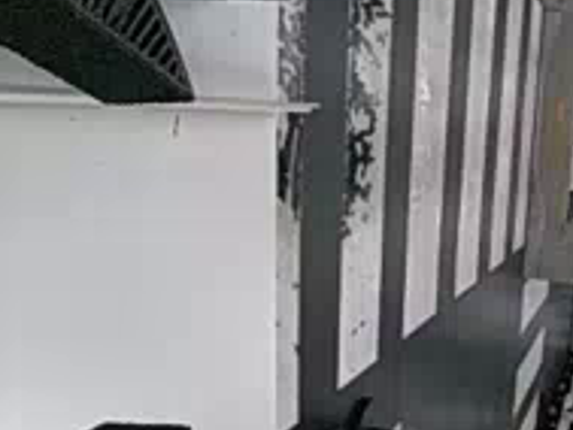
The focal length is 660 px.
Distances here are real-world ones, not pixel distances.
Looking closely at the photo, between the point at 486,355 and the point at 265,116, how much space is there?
4974mm

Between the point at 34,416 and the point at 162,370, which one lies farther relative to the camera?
the point at 162,370

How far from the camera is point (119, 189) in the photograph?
469mm

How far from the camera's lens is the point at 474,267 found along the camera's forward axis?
14.478ft

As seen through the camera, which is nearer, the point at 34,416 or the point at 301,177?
the point at 34,416

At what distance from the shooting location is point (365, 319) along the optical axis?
280.2 cm

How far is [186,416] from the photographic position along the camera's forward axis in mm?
543

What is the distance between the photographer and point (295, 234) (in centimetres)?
222.7

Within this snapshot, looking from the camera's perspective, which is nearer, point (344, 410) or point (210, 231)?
point (210, 231)

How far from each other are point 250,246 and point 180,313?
0.100 meters

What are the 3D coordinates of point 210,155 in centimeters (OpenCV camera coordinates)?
(-5.7, -4.6, 54.8)

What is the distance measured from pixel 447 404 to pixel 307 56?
2828mm

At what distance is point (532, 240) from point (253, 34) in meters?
6.253

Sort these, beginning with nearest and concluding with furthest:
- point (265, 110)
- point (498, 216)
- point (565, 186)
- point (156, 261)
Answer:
point (156, 261), point (265, 110), point (498, 216), point (565, 186)

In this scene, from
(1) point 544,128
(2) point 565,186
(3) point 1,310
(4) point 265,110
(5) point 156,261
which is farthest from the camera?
(2) point 565,186

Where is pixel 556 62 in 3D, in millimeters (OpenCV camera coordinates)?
(2773, -1603, 6519)

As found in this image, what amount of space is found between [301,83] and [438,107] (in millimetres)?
1464

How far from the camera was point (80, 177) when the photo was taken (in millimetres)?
441

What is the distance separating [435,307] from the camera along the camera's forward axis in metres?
3.678

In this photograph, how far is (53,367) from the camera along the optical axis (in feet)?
1.418

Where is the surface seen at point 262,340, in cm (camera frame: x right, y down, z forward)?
(-2.1, 12.0, 63.3)

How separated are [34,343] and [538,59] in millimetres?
6108

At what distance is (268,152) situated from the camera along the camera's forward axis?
2.024 feet
